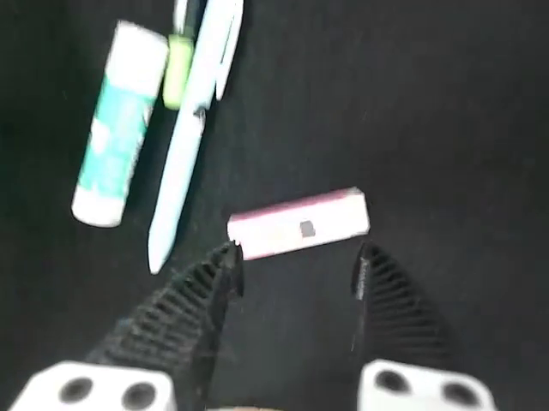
the pink eraser seen at 298,223 observed depth	157 mm
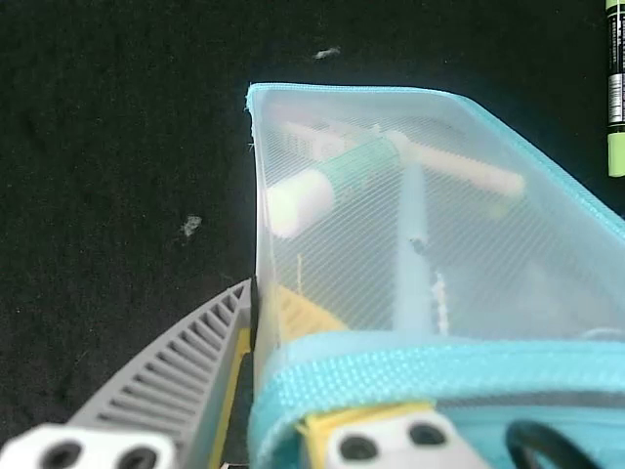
pixel 145,326 observed depth	259 mm
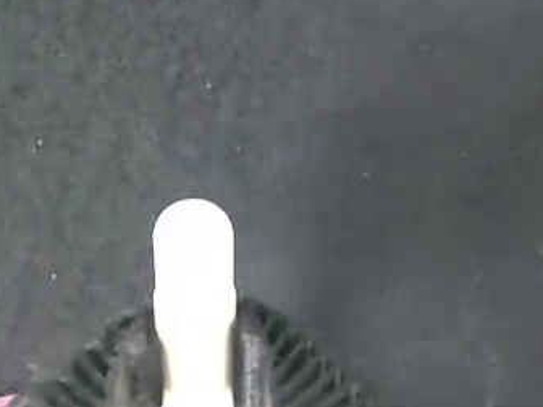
pixel 67,123 observed depth	170 mm
